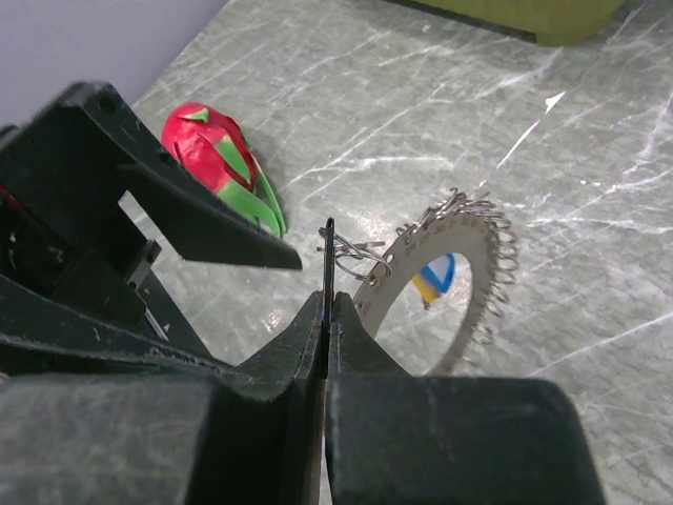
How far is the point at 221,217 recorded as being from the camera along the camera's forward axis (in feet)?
0.65

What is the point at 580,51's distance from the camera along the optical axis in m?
0.40

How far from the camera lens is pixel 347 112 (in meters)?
0.48

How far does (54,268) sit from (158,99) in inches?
20.59

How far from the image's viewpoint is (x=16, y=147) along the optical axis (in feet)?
0.50

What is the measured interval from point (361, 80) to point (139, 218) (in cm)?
33.3

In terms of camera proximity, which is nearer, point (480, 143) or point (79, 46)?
point (480, 143)

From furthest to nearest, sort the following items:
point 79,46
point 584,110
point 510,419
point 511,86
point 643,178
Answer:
point 79,46
point 511,86
point 584,110
point 643,178
point 510,419

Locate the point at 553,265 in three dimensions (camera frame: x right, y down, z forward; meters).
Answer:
(0.177, 0.013, 0.347)

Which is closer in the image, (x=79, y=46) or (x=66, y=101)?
(x=66, y=101)

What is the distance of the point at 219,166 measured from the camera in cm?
42.6

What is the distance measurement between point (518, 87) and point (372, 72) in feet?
0.55

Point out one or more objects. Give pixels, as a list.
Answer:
- keyring [478, 276]

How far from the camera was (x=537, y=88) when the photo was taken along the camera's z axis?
15.94 inches

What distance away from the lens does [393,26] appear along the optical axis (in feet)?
1.63

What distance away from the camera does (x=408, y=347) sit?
0.37 metres

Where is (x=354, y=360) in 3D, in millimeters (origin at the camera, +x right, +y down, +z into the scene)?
(2, 23, 86)

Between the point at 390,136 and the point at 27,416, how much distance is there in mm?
442
